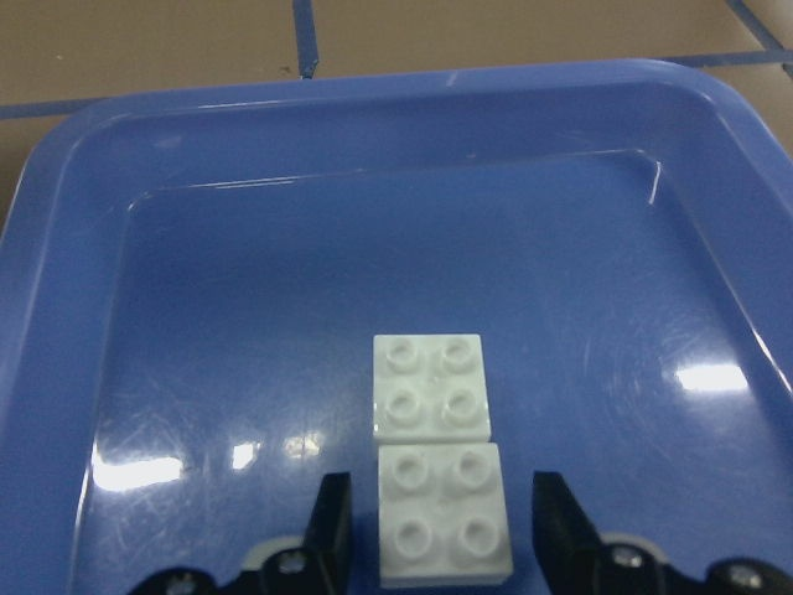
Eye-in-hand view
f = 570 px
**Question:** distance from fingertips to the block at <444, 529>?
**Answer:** The fingertips are 0.7 inches from the block at <444, 529>.

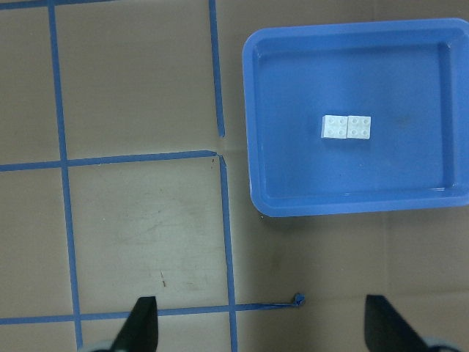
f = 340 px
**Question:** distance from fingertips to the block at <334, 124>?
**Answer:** The fingertips are 14.8 inches from the block at <334, 124>.

